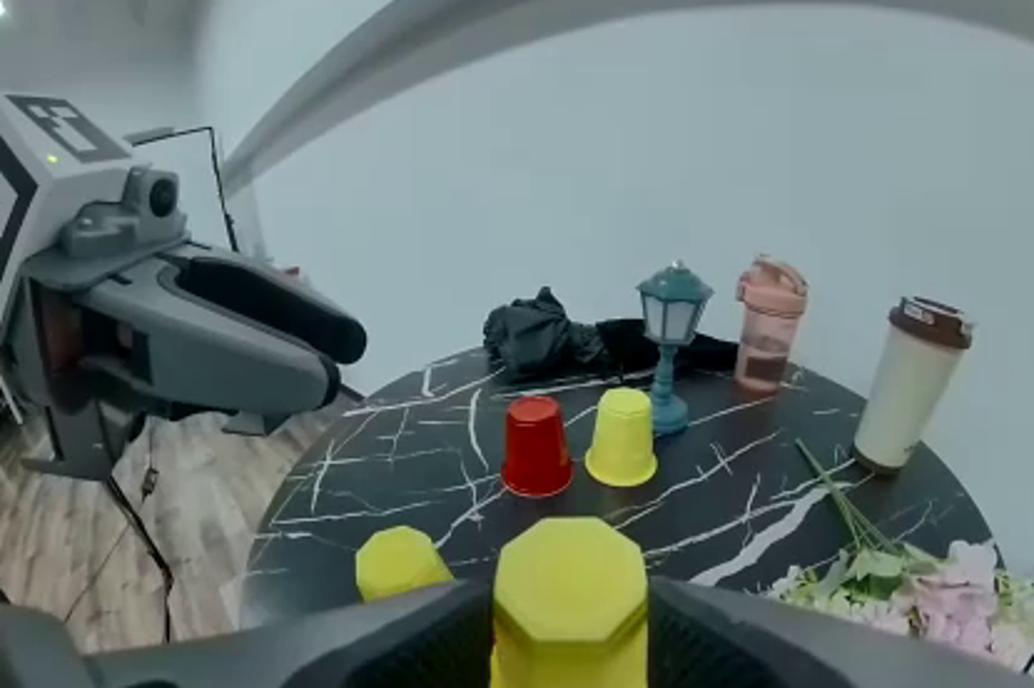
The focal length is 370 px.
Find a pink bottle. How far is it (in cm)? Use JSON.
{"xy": [773, 287], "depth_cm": 45.5}
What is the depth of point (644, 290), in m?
0.380
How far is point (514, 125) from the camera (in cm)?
73.3
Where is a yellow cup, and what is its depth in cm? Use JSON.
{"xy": [624, 427], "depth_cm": 34.1}
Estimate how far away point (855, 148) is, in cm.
42.5
